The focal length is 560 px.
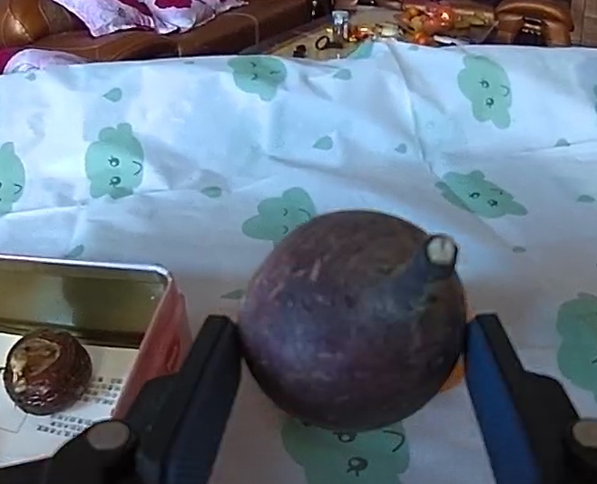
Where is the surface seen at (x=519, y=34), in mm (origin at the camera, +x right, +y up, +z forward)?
(1325, 1241, 2990)

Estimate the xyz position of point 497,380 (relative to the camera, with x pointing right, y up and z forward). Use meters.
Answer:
(0.036, -0.026, 0.095)

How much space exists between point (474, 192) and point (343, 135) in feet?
0.34

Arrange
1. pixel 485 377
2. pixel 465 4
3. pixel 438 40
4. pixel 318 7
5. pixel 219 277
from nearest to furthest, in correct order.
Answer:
pixel 485 377 → pixel 219 277 → pixel 438 40 → pixel 465 4 → pixel 318 7

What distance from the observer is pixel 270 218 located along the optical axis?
331 millimetres

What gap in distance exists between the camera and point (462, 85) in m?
0.40

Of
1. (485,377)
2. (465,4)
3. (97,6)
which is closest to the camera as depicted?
(485,377)

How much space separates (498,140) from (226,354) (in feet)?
1.15

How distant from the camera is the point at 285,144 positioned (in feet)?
1.28

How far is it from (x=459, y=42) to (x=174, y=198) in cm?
188.5

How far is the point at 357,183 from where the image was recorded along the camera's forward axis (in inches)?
13.60

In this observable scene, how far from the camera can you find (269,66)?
407mm

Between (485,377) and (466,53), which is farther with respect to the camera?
(466,53)

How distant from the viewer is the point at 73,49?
201.6 centimetres

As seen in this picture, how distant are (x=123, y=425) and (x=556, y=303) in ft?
0.71

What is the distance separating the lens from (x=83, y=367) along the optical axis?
209 mm

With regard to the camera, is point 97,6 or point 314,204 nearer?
point 314,204

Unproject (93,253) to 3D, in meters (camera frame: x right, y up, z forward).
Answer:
(-0.116, -0.008, 0.300)

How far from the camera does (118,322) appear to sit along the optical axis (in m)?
0.23

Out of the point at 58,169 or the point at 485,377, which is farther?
the point at 58,169

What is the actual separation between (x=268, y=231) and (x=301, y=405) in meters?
0.22

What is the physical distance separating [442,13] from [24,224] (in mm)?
2095

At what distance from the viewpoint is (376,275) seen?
0.10 metres
